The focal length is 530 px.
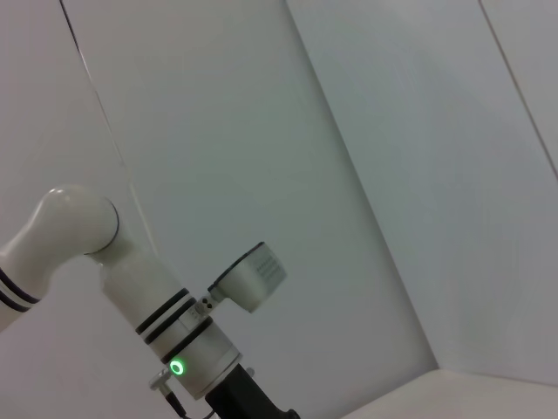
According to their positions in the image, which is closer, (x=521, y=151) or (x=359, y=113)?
(x=521, y=151)

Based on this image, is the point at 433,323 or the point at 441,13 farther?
the point at 433,323

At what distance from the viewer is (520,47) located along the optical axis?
0.516 m

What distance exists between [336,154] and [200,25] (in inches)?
12.49

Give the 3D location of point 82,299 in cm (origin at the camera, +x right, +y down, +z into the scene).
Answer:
(-31.3, 13.7, 82.1)

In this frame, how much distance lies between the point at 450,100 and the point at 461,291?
0.275m

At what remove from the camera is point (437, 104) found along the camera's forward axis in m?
0.651

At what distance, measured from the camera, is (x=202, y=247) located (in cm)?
87.4

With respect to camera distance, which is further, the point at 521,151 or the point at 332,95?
the point at 332,95

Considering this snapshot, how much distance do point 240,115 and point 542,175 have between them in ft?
1.660

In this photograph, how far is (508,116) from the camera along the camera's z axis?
1.841 ft

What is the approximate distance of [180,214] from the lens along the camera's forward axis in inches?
34.20

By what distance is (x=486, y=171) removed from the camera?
2.032 feet

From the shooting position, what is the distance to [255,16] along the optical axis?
0.913m

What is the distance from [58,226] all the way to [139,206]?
40.9 cm

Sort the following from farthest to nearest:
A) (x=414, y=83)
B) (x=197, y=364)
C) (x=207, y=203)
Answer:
(x=207, y=203) > (x=414, y=83) > (x=197, y=364)

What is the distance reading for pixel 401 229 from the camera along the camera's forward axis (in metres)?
0.825

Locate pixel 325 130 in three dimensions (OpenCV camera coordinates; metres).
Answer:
(0.072, -0.143, 0.935)

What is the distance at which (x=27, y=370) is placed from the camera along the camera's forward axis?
0.800 metres

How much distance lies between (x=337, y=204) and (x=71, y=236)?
1.822 ft

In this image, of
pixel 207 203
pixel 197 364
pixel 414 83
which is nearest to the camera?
pixel 197 364

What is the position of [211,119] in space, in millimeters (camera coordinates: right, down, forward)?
(-124, -155, 889)

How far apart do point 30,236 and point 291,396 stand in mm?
579
